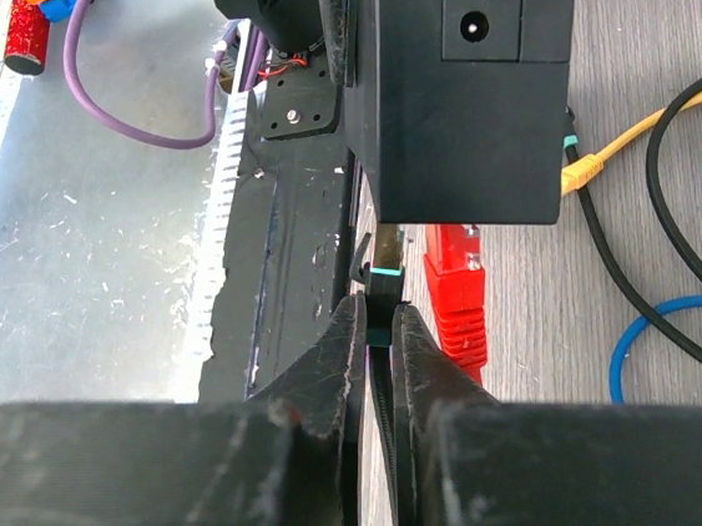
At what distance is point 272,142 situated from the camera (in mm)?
443

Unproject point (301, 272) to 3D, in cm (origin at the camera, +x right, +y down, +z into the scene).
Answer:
(-3.5, 0.7, 39.5)

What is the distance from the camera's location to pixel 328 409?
7.6cm

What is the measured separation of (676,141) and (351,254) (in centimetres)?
21.9

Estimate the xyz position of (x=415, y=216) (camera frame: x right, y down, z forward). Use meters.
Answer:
(0.010, -0.007, 0.082)

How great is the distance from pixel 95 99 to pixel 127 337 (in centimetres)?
28.4

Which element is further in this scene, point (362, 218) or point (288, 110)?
point (288, 110)

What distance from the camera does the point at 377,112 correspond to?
7.8 centimetres

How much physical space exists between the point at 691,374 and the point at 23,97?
28.97 inches

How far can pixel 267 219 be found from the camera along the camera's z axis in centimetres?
42.0

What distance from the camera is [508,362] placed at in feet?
1.009

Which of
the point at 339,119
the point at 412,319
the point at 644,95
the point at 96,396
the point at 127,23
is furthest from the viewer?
the point at 127,23

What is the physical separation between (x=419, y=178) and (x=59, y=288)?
0.520m

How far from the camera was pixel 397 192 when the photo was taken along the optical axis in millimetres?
81

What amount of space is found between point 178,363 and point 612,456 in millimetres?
422

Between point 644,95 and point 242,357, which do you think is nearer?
point 644,95

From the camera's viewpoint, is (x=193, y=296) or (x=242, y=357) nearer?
(x=242, y=357)

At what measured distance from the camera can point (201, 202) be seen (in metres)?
0.462

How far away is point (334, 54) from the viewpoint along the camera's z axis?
143mm

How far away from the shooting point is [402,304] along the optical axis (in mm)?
138

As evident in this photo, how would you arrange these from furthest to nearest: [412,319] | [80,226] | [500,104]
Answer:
[80,226]
[412,319]
[500,104]

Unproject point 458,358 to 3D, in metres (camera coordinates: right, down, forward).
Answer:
(0.022, 0.019, 0.108)

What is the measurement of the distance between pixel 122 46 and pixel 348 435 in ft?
2.094
